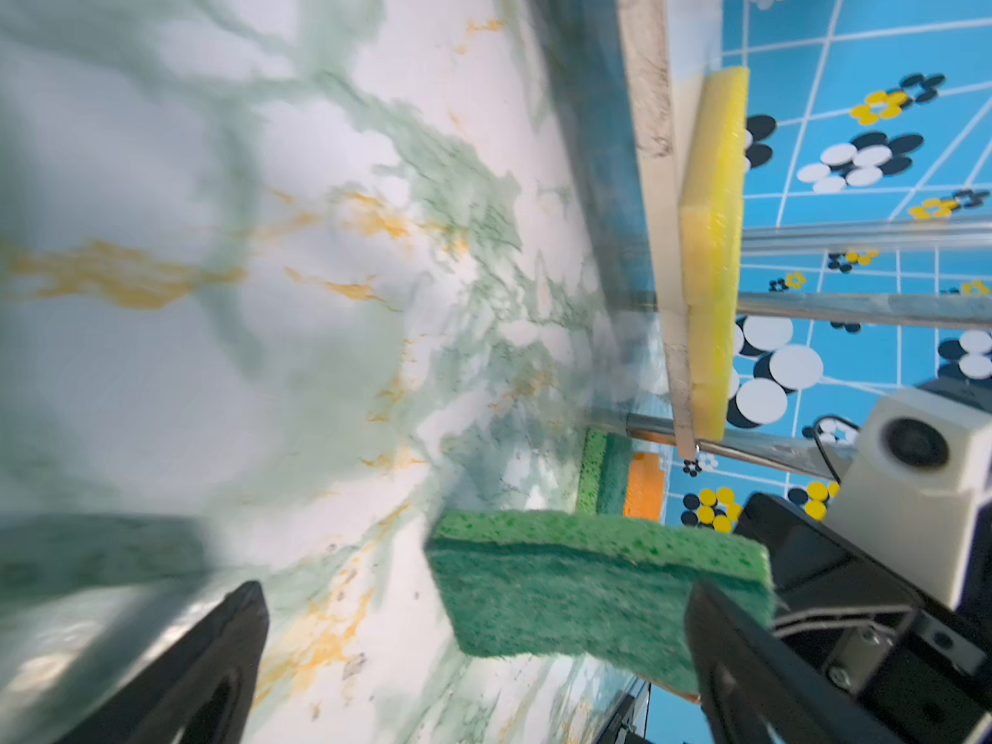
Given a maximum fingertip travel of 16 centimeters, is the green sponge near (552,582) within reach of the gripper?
Yes.
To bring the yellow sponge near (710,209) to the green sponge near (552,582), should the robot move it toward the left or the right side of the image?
Left.
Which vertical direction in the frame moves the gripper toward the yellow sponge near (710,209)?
Up.
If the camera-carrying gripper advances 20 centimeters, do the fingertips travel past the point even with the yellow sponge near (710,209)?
Yes.
